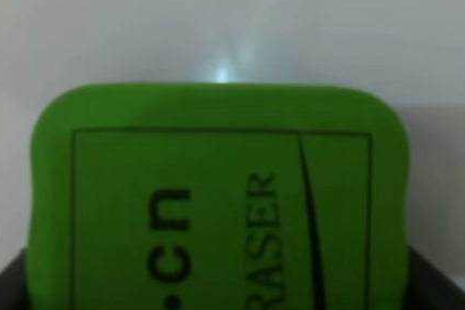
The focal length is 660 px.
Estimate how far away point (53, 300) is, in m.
0.09
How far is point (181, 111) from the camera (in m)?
0.10
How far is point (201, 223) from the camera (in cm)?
9.4
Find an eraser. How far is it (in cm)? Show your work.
Position in the image: (221, 223)
Opposite edges: (29, 228), (404, 228)
Size in the image = 404 - 29 = 375 px
True size ≈ 5.4 cm
Distance from the camera = focal length * true size / size in the image = 660 * 5.4 / 375 = 9.5 cm
